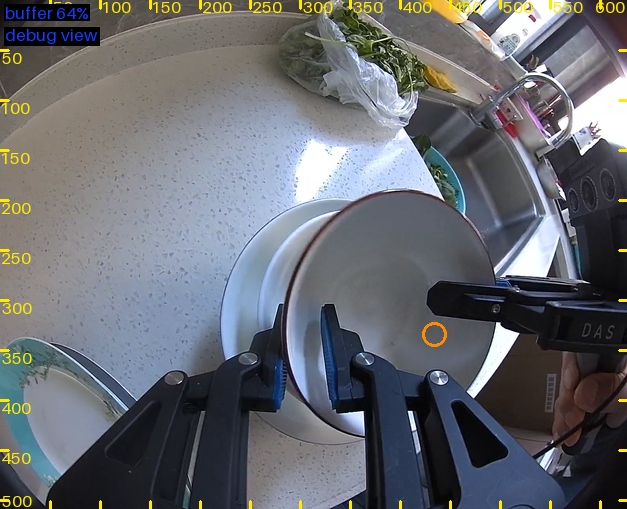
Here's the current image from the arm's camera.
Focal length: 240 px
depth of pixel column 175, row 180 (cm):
17.5
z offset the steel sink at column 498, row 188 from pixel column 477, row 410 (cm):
59.9
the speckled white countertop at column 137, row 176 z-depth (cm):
16.4
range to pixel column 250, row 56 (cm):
24.0
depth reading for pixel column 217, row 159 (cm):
19.2
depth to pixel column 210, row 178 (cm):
18.6
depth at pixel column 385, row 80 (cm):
20.3
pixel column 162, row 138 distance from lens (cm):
17.9
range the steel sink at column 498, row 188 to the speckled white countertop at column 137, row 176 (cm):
98.3
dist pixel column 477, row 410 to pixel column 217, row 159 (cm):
23.5
